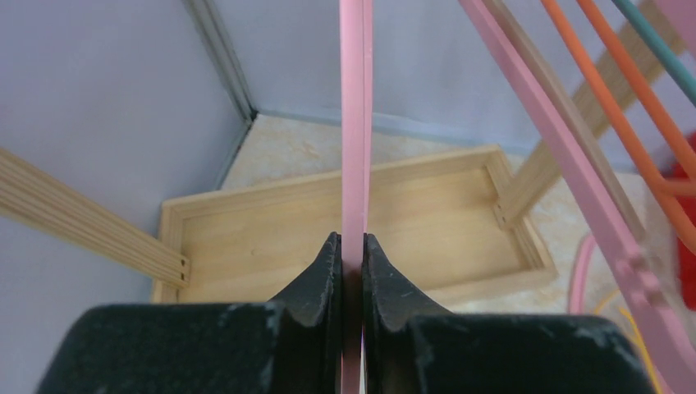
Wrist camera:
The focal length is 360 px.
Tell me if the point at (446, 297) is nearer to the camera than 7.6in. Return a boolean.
false

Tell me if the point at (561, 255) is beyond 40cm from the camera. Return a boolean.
true

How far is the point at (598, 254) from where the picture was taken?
about 54.3cm

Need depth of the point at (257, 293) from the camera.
about 53.9cm

